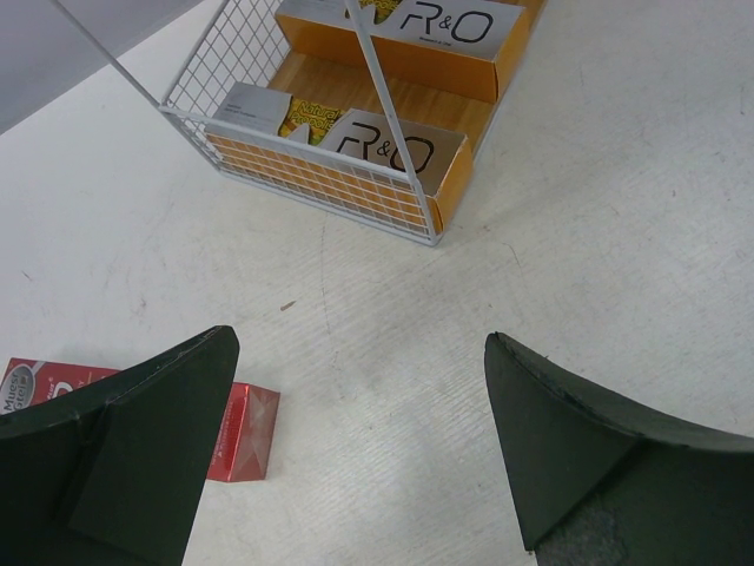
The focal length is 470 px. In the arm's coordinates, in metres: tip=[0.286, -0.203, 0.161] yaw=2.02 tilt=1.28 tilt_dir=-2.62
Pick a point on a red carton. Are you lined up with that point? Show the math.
Red carton: pixel (32, 382)
Going straight down, the gripper lands at: (427, 405)
Offset right in the image ≈ -0.265 m
Offset up in the image ≈ 0.015 m
Image right, in the arm's axes = (cos(yaw), sin(yaw)) = (cos(2.02), sin(2.02)) = (-0.434, 0.901)
Image up, in the arm's axes = (-sin(yaw), cos(yaw)) = (-0.901, -0.434)
Move = offset right × image right + offset up × image up = -0.265 × (-0.434, 0.901) + 0.015 × (-0.901, -0.434) = (0.101, -0.245) m
New position = tip + move = (0.286, -0.203) + (0.101, -0.245) = (0.387, -0.448) m
Length of the move = √(0.101² + (-0.245)²) = 0.265 m
Lined up (within 0.02 m)? 0.265 ≥ 0.02, so no
